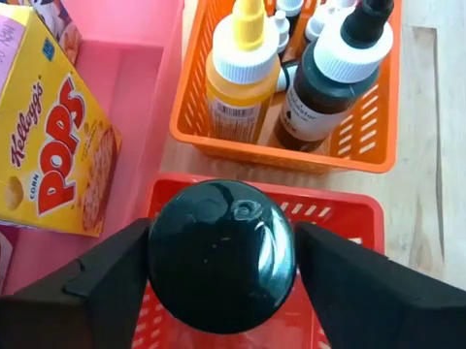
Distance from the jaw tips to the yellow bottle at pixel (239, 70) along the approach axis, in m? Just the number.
0.040
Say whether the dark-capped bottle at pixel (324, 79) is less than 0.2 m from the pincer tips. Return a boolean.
True
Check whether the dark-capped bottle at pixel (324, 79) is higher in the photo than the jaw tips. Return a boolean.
True
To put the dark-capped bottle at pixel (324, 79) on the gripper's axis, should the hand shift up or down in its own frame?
up
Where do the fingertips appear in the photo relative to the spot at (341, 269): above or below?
Above
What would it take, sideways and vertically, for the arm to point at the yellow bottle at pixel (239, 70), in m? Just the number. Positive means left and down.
[-0.008, -0.053]
